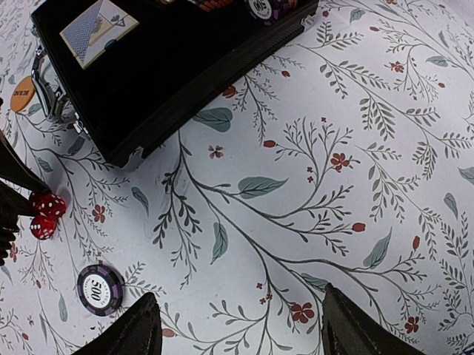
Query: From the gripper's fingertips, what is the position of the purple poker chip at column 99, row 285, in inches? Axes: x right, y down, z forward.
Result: (-4.0, 1.1, 2.4)
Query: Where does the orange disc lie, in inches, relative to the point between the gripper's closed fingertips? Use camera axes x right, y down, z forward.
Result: (-9.7, -5.6, 4.6)
